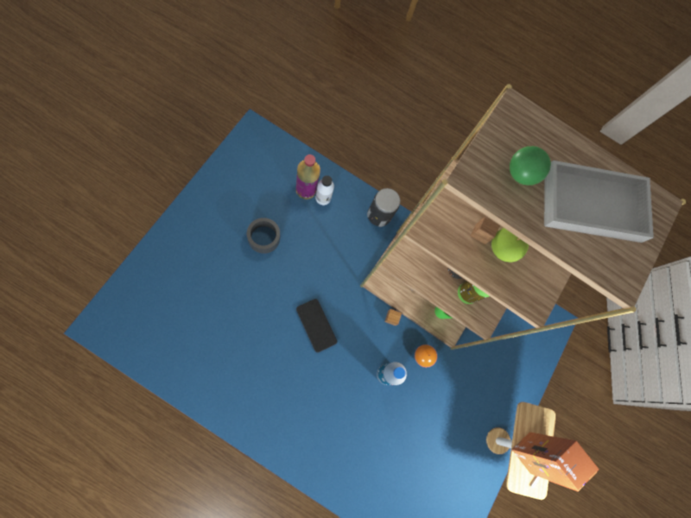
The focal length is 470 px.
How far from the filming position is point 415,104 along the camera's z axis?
233.7 cm

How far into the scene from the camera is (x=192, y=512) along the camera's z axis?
1.747m

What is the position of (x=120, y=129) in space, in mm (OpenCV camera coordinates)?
(-1010, -580, 2099)

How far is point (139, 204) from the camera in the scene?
2.023 meters

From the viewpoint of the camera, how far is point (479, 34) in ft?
8.213

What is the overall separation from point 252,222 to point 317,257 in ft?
0.725

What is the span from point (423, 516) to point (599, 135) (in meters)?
2.092

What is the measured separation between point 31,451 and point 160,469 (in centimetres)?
46.9

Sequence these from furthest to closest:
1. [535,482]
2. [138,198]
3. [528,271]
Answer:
[138,198]
[535,482]
[528,271]

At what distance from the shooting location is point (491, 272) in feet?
3.079

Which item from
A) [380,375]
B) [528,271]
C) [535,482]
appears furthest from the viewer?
[380,375]

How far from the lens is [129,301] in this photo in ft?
4.350

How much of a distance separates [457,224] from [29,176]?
190.5 cm

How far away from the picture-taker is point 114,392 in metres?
1.818

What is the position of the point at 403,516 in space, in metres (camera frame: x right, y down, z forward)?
(0.159, 0.703, 1.274)

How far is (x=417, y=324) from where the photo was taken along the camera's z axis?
1414mm

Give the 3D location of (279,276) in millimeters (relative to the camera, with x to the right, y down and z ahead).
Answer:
(-198, 53, 1401)

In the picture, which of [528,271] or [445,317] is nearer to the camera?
[528,271]

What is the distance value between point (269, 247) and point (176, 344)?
0.375 metres

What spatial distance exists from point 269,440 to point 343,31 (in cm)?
201.1

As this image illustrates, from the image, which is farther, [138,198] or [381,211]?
[138,198]

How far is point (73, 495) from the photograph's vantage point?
1.712 meters
